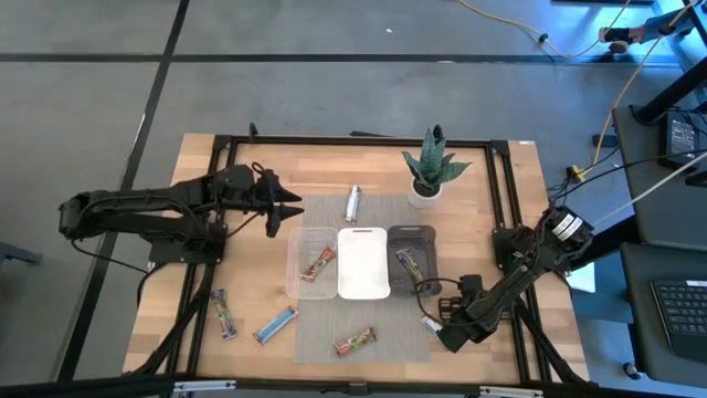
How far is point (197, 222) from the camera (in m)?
0.920
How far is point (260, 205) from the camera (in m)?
0.830
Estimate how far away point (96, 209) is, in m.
0.702
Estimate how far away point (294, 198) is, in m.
0.908
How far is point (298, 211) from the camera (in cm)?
88.2
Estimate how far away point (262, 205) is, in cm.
83.3
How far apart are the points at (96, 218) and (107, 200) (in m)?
0.048
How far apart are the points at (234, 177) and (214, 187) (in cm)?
6.5
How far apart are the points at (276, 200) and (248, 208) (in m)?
0.097
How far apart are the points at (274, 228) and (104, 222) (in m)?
0.370
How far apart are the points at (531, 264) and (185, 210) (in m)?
0.718
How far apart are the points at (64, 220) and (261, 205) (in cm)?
39.6
